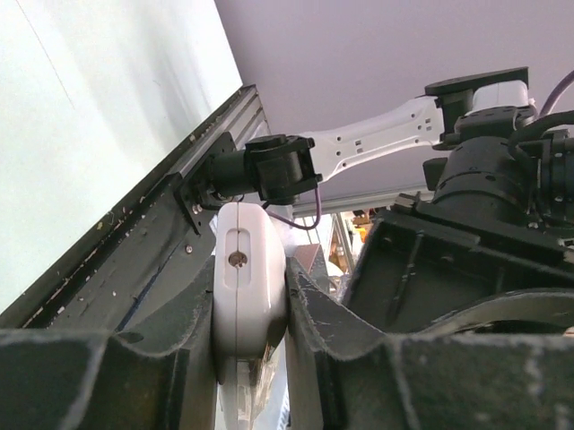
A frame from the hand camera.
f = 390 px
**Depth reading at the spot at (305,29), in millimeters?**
710mm

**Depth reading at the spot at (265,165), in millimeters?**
480mm

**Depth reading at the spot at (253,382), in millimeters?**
109mm

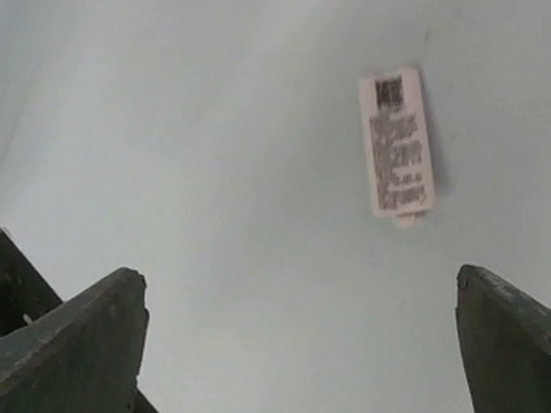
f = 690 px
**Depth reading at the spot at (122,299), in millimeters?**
132mm

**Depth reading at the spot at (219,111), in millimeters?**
289mm

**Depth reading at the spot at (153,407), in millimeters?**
293mm

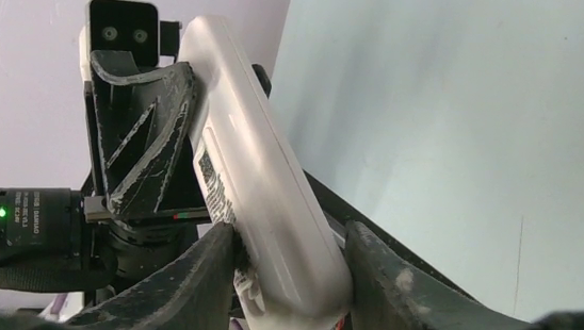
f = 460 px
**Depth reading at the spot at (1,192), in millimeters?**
275mm

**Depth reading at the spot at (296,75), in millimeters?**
592mm

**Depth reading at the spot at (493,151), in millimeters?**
336mm

